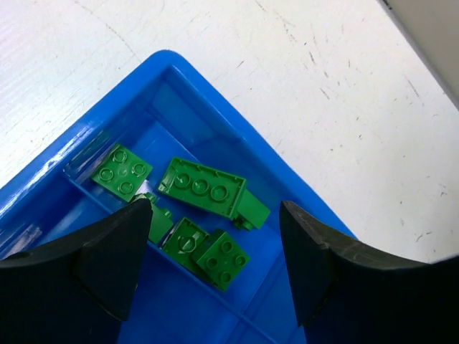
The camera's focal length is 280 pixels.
- Would a person facing the camera need to reach to their right to get the green block at (x=122, y=172)?
(a) yes
(b) no
- (a)
- Does hugging the right side of the frame give less or more clearance from the green block at (x=122, y=172) than hugging the left side?
(a) more
(b) less
- (a)
